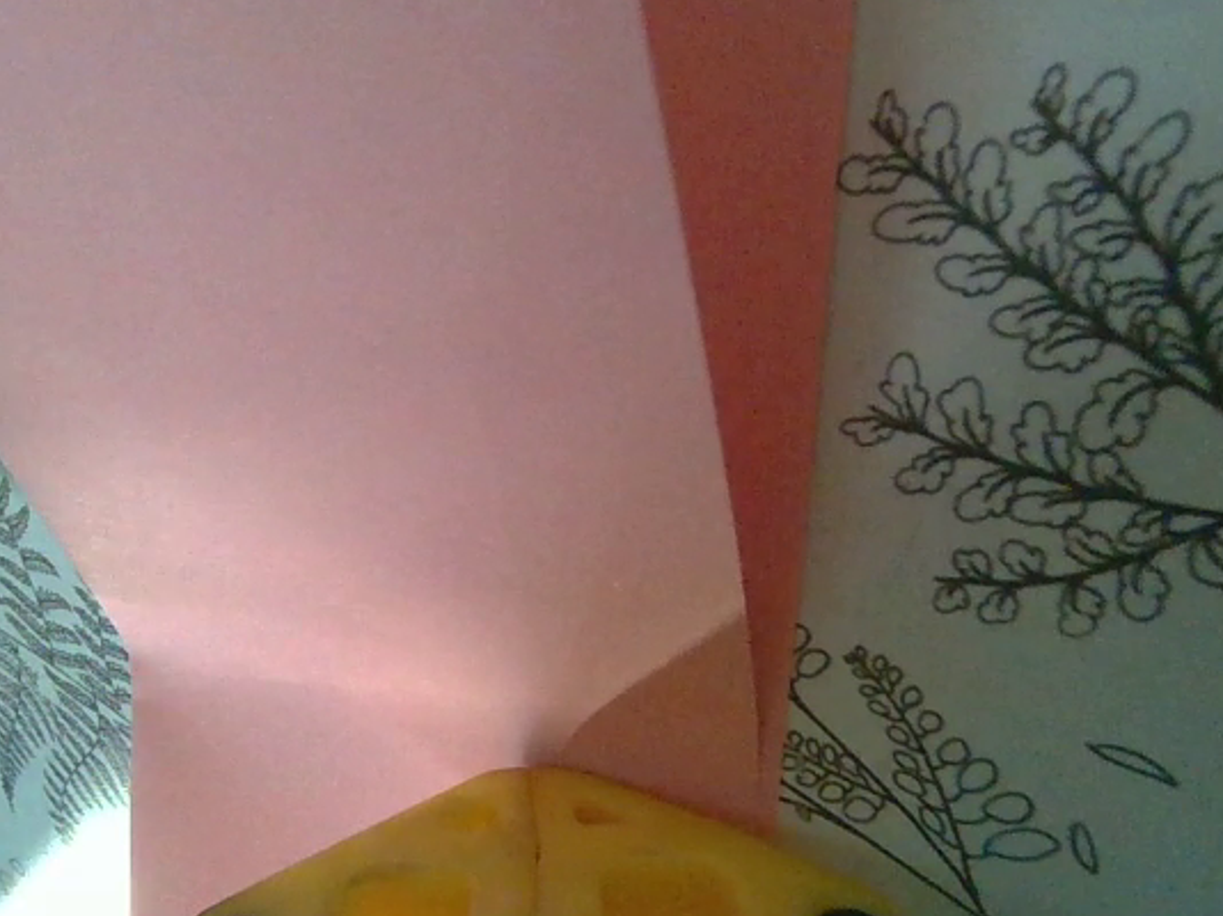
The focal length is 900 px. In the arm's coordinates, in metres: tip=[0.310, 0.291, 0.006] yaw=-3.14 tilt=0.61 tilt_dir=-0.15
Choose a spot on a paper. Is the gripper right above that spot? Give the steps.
Paper: pixel (1022, 759)
Spot straight below the gripper: (540, 814)
Offset right in the image ≈ 0.041 m
Offset up in the image ≈ 0.025 m
Image right, in the arm's axes = (cos(yaw), sin(yaw)) = (cos(-3.14), sin(-3.14)) = (-1.000, -0.002)
Image up, in the arm's axes = (-sin(yaw), cos(yaw)) = (0.002, -1.000)
Move = offset right * image right + offset up * image up = 0.041 * (-1.000, -0.002) + 0.025 * (0.002, -1.000) = (-0.041, -0.025) m
Goal = tip + move = (0.310, 0.291) + (-0.041, -0.025) = (0.269, 0.266) m
Distance to move = sqrt((-0.041)^2 + (-0.025)^2) = 0.048 m
Lined up (within 0.02 m)? 0.048 >= 0.02, so no
